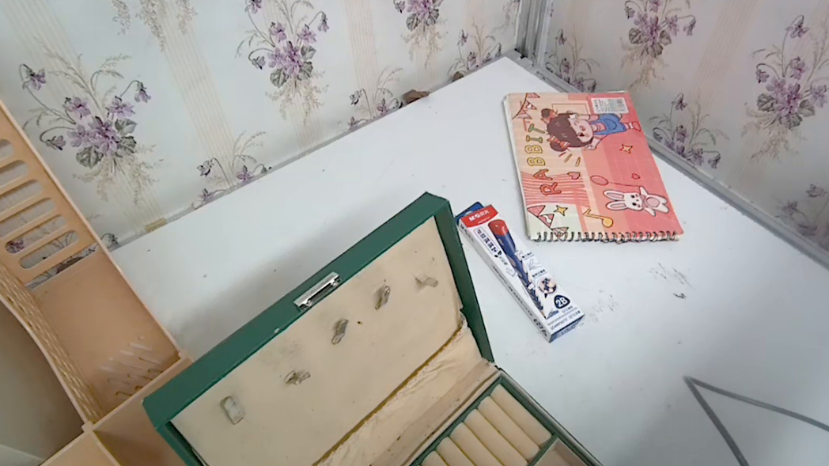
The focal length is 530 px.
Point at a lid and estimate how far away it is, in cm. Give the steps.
Pixel: (270, 400)
Edges: (200, 460), (467, 269)
Size in pixels = √((467 − 200)² + (460 − 269)²) = 328 px
Actual size ≈ 22.7 cm
Distance from the camera = focal length × actual size / size in pixels = 530 × 22.7 / 328 = 36.7 cm
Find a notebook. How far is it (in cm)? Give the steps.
Pixel: (592, 183)
Edges: (517, 170), (655, 164)
Size in pixels = √((655 − 517)² + (170 − 164)²) = 138 px
Actual size ≈ 19.3 cm
Distance from the camera = focal length × actual size / size in pixels = 530 × 19.3 / 138 = 74.1 cm
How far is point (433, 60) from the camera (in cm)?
85.6
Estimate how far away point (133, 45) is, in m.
0.57
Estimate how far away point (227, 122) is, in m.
0.68
